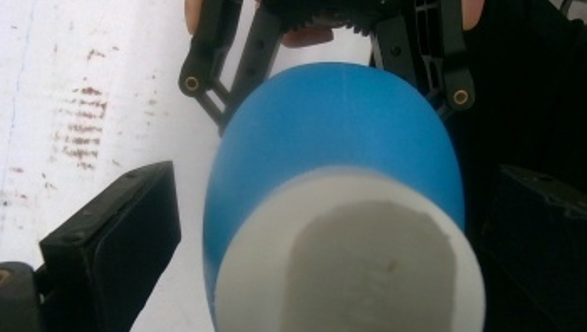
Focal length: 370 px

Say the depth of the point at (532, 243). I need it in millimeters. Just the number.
93

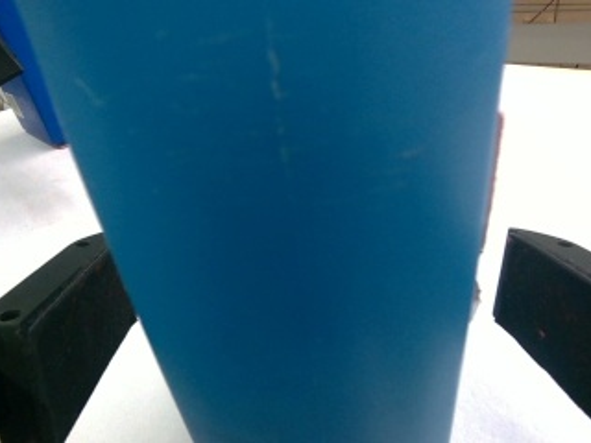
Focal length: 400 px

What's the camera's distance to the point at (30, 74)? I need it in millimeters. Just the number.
330

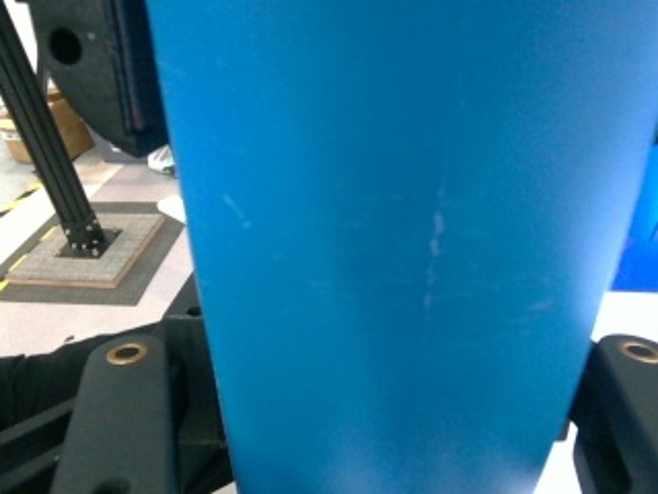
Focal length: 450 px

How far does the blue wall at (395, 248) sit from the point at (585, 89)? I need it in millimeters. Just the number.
22

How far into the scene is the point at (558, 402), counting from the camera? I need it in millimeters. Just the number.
67

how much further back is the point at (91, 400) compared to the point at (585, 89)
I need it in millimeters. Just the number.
23

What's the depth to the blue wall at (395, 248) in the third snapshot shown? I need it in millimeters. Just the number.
46

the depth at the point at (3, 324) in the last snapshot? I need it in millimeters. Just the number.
1349

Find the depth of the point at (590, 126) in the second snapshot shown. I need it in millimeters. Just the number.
289

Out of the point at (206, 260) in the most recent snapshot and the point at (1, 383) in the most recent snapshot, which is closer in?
point at (206, 260) in the most recent snapshot

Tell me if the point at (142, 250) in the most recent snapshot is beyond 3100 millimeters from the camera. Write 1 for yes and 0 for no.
0

